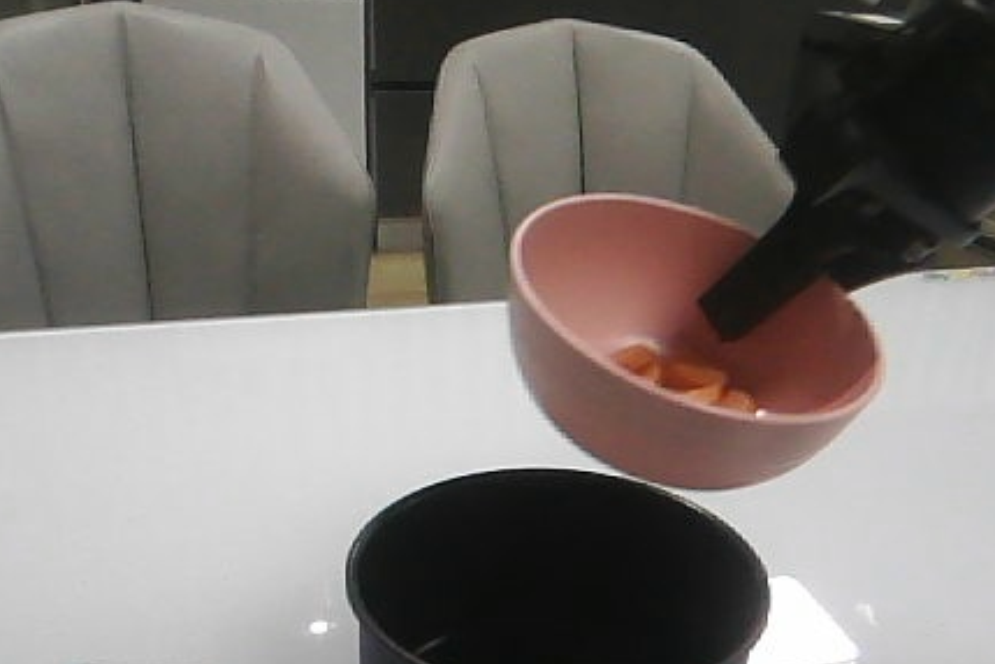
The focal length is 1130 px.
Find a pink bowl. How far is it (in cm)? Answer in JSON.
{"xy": [611, 270], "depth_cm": 44.0}
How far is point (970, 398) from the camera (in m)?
0.858
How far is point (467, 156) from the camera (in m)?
1.323
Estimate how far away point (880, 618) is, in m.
0.592
